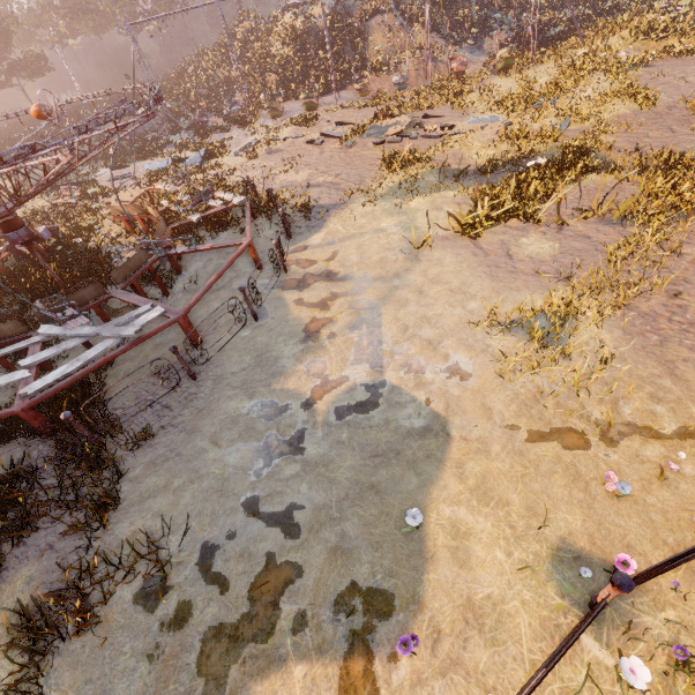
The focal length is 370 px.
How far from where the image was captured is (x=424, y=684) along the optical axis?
3638mm

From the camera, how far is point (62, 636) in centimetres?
450

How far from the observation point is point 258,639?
4208 mm

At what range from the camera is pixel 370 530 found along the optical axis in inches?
191

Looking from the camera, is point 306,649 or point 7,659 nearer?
point 306,649

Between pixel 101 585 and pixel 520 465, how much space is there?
5698 mm

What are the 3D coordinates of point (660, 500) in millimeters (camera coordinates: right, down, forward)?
(3788, 1853, 4411)

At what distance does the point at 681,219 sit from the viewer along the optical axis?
8325 millimetres

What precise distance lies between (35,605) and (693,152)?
16.4 m

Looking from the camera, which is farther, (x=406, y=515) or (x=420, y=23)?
(x=420, y=23)

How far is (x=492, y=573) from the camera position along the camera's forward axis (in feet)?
13.8

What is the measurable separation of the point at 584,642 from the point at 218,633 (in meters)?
3.99

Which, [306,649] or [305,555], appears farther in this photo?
[305,555]

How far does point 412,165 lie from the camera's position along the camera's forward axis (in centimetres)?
1384

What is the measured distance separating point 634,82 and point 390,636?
2062 centimetres

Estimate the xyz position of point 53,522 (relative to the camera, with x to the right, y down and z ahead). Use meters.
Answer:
(-4.67, 2.78, 5.82)

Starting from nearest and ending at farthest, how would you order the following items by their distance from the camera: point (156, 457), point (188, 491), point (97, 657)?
1. point (97, 657)
2. point (188, 491)
3. point (156, 457)

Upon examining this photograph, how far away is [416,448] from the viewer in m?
5.57

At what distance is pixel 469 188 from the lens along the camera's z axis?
11454 mm

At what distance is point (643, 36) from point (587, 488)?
26.0m

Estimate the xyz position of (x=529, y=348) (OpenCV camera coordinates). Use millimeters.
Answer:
(3163, 17, 6417)

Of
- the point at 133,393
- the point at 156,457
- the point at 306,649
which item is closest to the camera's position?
the point at 306,649

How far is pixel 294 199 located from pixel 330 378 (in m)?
8.32
